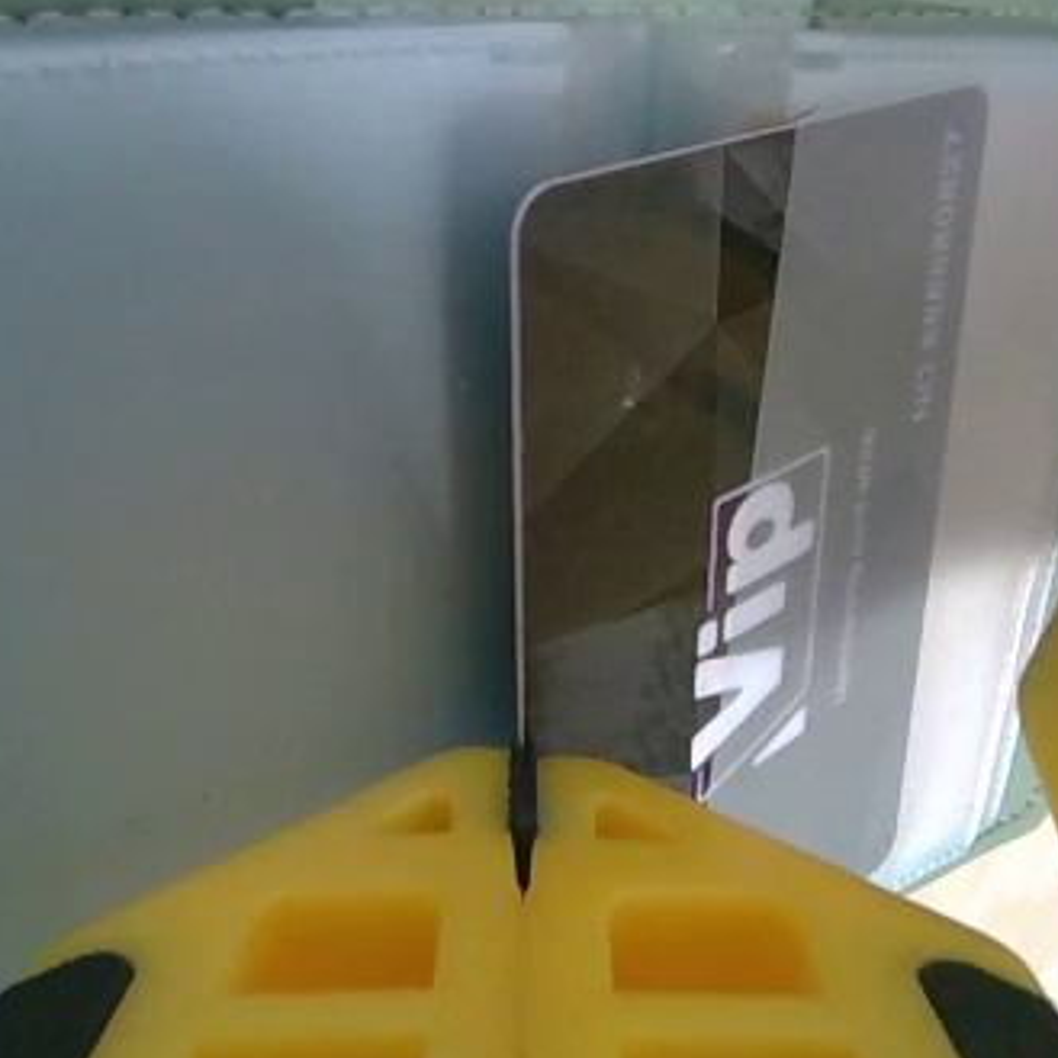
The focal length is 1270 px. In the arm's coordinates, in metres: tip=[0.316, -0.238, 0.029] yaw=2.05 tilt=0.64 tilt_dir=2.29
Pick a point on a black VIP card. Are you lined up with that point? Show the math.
Black VIP card: pixel (747, 467)
Where the gripper would land if lowered vertically: (445, 750)
Error right in the picture ~ 0.026 m
Error up in the picture ~ 0.020 m
Picture right, in the arm's axes = (cos(yaw), sin(yaw)) = (cos(2.05), sin(2.05)) = (-0.461, 0.887)
Picture up, in the arm's axes = (-sin(yaw), cos(yaw)) = (-0.887, -0.461)
Move = error right * picture right + error up * picture up = 0.026 * (-0.461, 0.887) + 0.020 * (-0.887, -0.461) = (-0.030, 0.014) m
Goal = tip + move = (0.316, -0.238) + (-0.030, 0.014) = (0.286, -0.224) m
Distance to move = sqrt((-0.030)**2 + 0.014**2) = 0.033 m
Lined up (within 0.02 m)? 0.033 >= 0.02, so no
